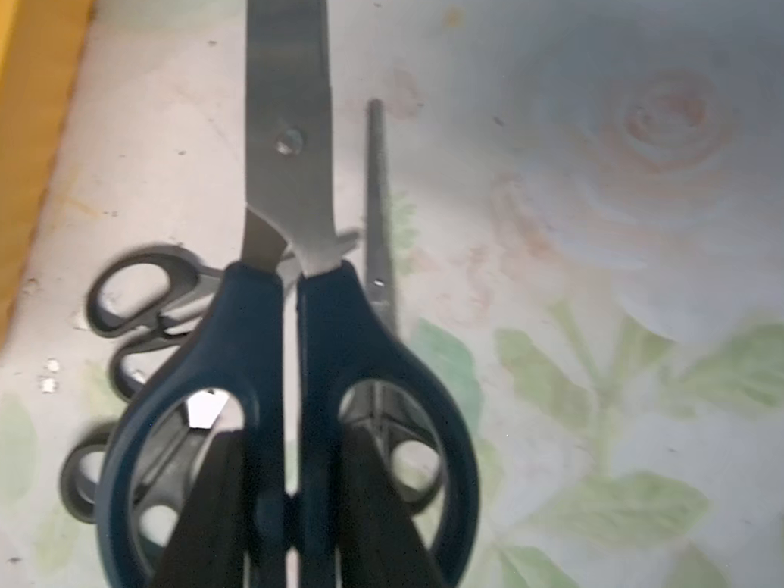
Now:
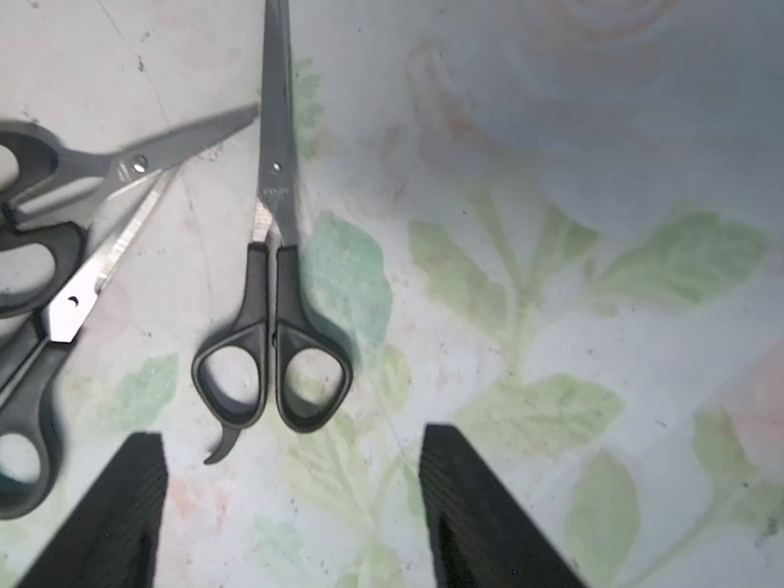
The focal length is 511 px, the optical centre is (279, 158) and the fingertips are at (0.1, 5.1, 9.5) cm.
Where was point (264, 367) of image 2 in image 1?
[372, 456]
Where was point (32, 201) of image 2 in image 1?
[178, 309]
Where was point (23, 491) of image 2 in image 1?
[166, 555]
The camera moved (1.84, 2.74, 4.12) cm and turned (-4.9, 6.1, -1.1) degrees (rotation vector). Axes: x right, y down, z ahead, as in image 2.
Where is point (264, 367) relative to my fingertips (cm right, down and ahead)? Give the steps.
In image 1: (372, 456)
Lens distortion: small
With the camera's turn undone = (372, 456) rotated by (4.9, -6.1, 1.1) degrees = (309, 398)
Disparity in x = 309 - 264 = 45 px
Pixels from centre = 309 - 279 = 30 px
Depth = (focal length * move right - pixels from centre * move ahead) / disparity = (511 * 1.84 - 30 * 4.12) / 45 = (940.24 - 123.6) / 45 = 816.64 / 45 = 18.1 cm
Right of the camera ≈ -0.5 cm
Down from the camera ≈ 6.9 cm
From the fingertips = (right, down, depth) - fingertips = (-0.5, 6.9, 18.1) - (0.1, 5.1, 9.5) = (-0.6, 1.8, 8.6) cm
Would closing now pinch that exact spot? no
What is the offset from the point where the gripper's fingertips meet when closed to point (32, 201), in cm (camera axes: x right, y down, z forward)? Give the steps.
In image 1: (178, 309)
Lens distortion: small
With the camera's turn undone = (178, 309) rotated by (4.9, -6.1, 1.1) degrees = (120, 263)
Disparity in x = 120 - 32 = 88 px
Pixels from centre = 120 - 279 = -159 px
Depth = (focal length * move right - pixels from centre * move ahead) / disparity = (511 * 1.84 - (-159) * 4.12) / 88 = (940.24 - (-655.08)) / 88 = 1595.32 / 88 = 18.1 cm
Right of the camera = (x - centre x) * depth / focal length = (32 - 279) * 18.1 / 511 = -8.7 cm
Down from the camera = (y - centre y) * depth / focal length = (201 - 158) * 18.1 / 511 = 1.5 cm
From the fingertips = (right, down, depth) - fingertips = (-8.7, 1.5, 18.1) - (0.1, 5.1, 9.5) = (-8.8, -3.6, 8.6) cm
Would closing now pinch that exact spot? no
